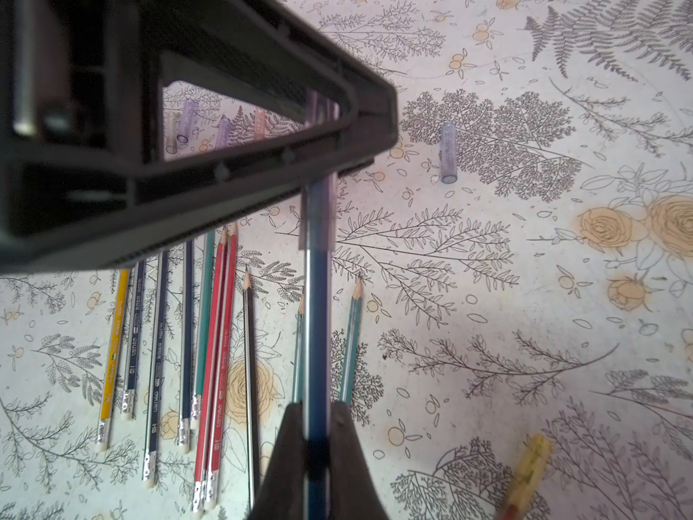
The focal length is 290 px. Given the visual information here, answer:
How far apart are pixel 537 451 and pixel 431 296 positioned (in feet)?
0.30

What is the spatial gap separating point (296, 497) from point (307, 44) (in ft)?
0.32

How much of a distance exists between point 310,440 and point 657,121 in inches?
11.79

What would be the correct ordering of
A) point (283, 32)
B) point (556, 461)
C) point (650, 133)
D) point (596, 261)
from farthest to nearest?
point (650, 133)
point (596, 261)
point (556, 461)
point (283, 32)

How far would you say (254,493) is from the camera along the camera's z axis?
0.556ft

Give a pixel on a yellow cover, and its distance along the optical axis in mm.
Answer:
(530, 466), 167 mm

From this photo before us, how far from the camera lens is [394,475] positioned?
172 millimetres

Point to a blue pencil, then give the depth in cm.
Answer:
(318, 324), 9.1 cm

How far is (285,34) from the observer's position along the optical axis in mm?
70

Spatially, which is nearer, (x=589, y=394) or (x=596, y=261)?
(x=589, y=394)

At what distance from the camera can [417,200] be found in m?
0.23

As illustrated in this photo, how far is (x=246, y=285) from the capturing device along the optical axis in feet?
0.70

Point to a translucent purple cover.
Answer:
[317, 215]

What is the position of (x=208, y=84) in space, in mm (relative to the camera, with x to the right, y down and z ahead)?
(-43, -51, 87)

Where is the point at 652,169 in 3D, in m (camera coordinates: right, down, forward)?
(0.200, -0.056, 0.217)

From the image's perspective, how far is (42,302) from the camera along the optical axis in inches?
9.30

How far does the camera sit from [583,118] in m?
0.23

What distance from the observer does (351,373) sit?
0.19m

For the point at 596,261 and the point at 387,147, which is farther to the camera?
the point at 596,261

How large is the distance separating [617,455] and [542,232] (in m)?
0.12
